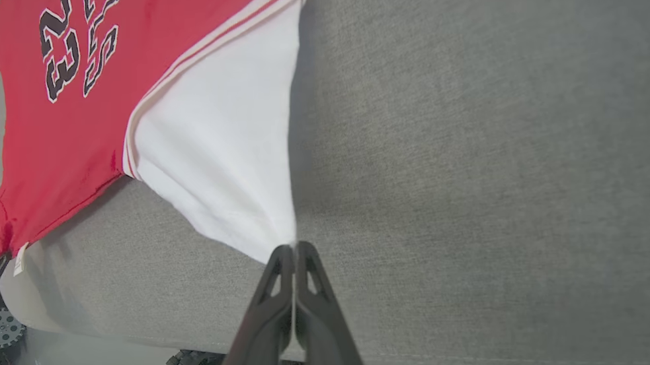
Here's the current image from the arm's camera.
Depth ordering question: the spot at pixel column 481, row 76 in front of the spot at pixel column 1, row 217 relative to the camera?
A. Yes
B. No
A

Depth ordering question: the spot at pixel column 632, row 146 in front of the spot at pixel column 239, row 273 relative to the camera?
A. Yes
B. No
A

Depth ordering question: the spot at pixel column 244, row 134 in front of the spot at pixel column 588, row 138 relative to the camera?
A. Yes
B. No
B

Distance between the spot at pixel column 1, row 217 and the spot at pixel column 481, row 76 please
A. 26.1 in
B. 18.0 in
B

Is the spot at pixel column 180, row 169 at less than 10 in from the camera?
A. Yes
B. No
A

